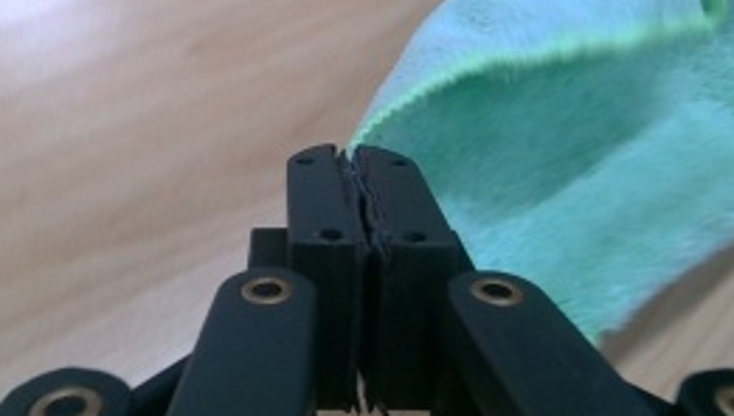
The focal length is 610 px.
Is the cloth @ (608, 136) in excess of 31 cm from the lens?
no
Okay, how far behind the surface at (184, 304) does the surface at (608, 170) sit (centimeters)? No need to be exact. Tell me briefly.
Around 3 cm deeper.
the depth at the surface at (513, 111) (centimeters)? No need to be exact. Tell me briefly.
It's about 18 cm away.
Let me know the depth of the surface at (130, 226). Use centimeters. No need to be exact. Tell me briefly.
Approximately 18 cm.
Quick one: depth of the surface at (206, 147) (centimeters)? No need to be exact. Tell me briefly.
21 cm.
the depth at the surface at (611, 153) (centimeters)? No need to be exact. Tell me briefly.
It's roughly 21 cm from the lens.
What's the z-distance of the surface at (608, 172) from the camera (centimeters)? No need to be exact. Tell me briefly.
Depth: 20 cm.
